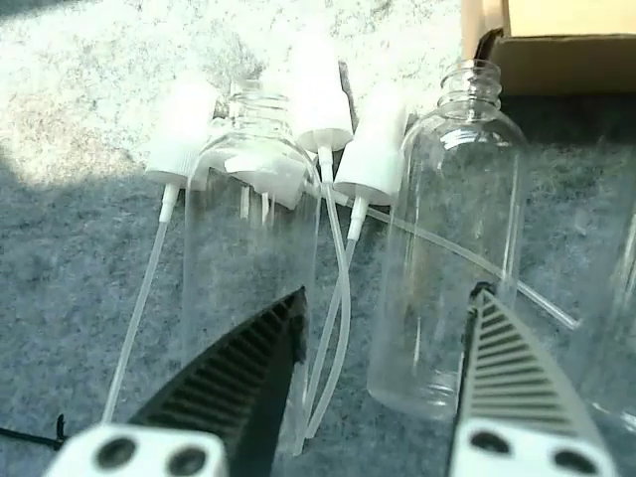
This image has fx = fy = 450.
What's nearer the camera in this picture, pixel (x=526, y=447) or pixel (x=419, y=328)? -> Pixel (x=526, y=447)
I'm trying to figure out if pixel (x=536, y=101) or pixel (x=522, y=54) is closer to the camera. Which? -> Pixel (x=522, y=54)
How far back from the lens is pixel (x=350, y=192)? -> ~16.2 cm
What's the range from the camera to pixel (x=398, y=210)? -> ~17.3 cm
